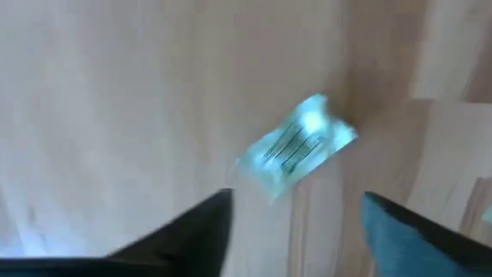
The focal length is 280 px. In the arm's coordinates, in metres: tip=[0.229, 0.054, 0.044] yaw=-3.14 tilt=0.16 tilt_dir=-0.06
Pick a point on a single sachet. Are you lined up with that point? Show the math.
Single sachet: pixel (296, 146)
Spot straight below the gripper: (309, 161)
Gap right in the image ≈ -0.007 m
Gap up in the image ≈ 0.009 m
Image right, in the arm's axes = (cos(yaw), sin(yaw)) = (cos(-3.14), sin(-3.14)) = (-1.000, -0.002)
Image up, in the arm's axes = (-sin(yaw), cos(yaw)) = (0.002, -1.000)
Move = gap right × image right + gap up × image up = -0.007 × (-1.000, -0.002) + 0.009 × (0.002, -1.000) = (0.007, -0.009) m
Target = tip + move = (0.229, 0.054) + (0.007, -0.009) = (0.236, 0.045) m
Length of the move = √(0.007² + (-0.009)²) = 0.011 m
Lined up (within 0.02 m)? 0.011 < 0.02, so yes
